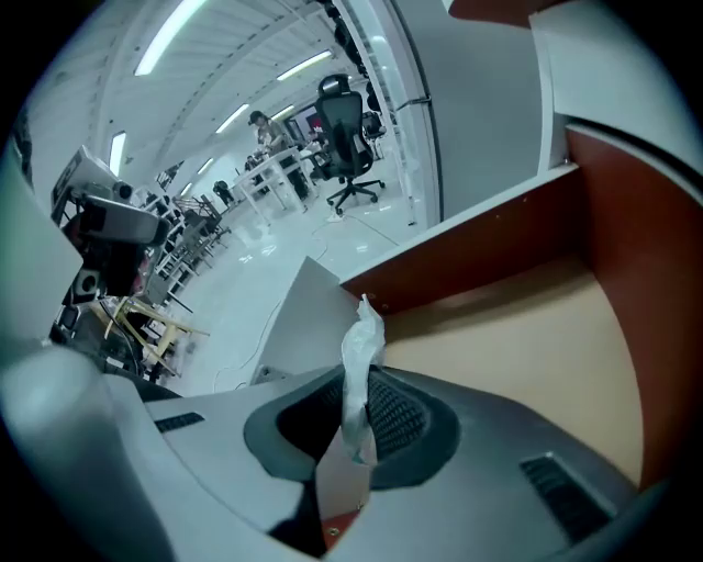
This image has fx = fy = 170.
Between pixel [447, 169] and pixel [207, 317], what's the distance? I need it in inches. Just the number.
89.8

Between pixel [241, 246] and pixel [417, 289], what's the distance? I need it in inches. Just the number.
115.8

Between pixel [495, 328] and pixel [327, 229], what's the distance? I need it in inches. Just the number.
61.8

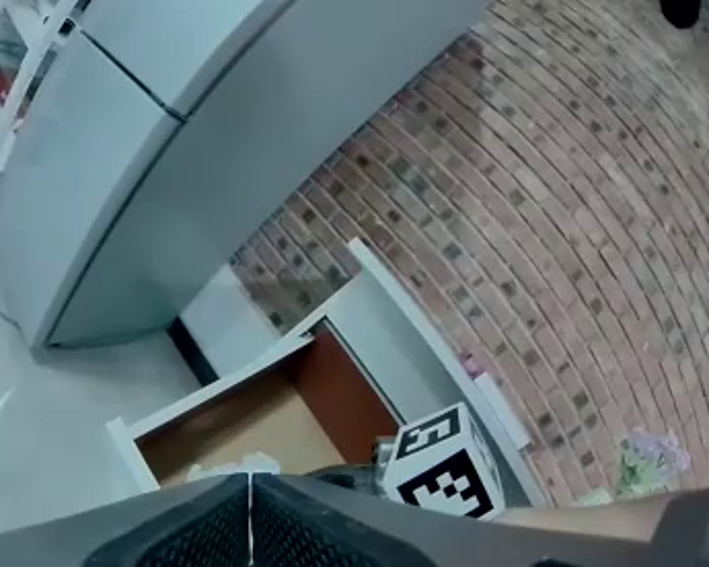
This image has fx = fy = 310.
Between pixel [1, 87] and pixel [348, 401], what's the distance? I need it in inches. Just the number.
74.8

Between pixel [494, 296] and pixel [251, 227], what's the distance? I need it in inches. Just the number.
29.4

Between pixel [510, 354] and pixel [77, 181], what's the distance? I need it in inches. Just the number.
45.9

